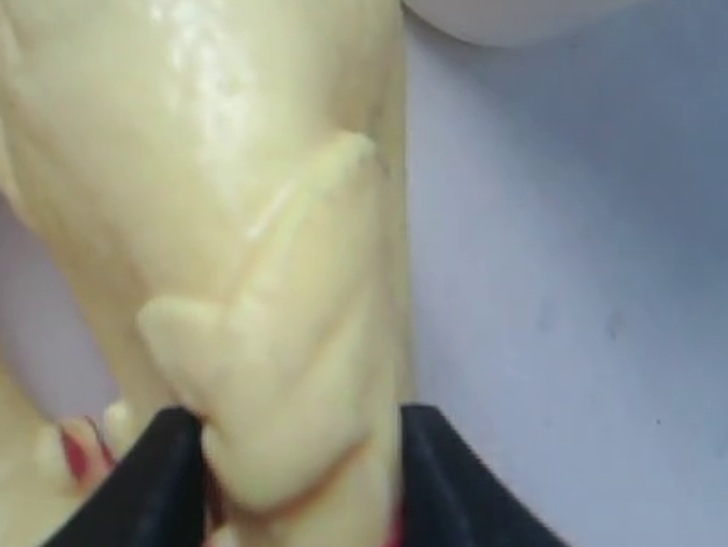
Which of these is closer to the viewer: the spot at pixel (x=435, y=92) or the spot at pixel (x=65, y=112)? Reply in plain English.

That's the spot at pixel (x=65, y=112).

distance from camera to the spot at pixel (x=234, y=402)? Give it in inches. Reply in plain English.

It's roughly 4.2 in from the lens.

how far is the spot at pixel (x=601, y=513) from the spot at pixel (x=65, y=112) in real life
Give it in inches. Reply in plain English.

I'd say 9.0 in.

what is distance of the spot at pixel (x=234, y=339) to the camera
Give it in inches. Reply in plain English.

4.2 in or so.

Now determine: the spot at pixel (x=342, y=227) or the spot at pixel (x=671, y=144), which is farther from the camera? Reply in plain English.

The spot at pixel (x=671, y=144) is more distant.

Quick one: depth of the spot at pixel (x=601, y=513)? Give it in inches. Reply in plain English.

Around 11.4 in.

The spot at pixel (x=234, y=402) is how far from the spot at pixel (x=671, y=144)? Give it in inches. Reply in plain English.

My estimate is 9.9 in.

